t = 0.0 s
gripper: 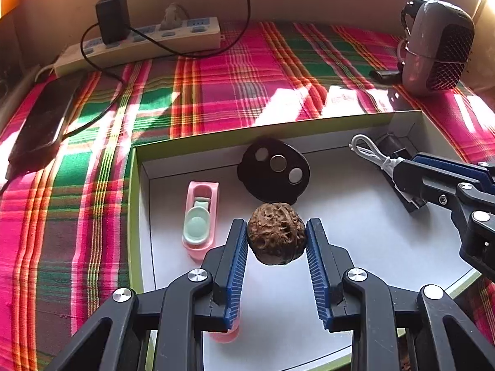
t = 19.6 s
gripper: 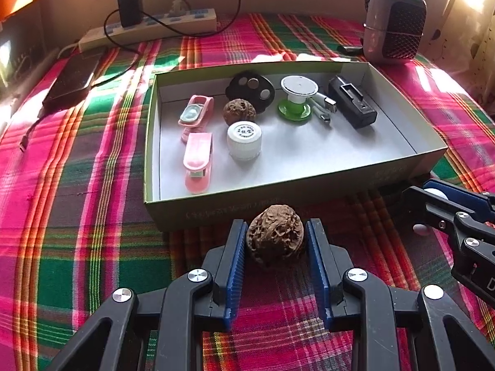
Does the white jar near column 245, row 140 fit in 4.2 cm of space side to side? Yes.
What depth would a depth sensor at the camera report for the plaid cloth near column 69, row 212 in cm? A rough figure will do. 15 cm.
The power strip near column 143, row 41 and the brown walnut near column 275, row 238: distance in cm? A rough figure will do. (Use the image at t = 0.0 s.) 31 cm.
